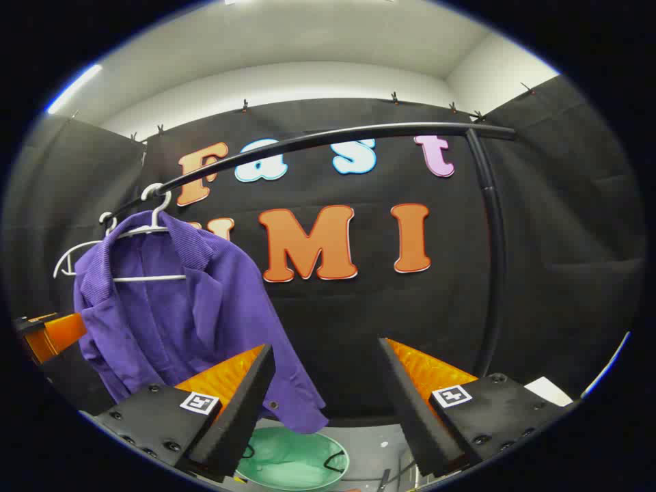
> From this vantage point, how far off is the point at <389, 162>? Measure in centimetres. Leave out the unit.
86.9
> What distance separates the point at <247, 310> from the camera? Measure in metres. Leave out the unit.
0.398
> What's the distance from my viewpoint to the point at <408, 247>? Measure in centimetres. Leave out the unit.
85.2
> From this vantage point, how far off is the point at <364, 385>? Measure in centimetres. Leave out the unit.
85.8
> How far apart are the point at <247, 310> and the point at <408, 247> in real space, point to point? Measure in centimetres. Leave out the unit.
68.2
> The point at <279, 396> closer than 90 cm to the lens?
Yes.
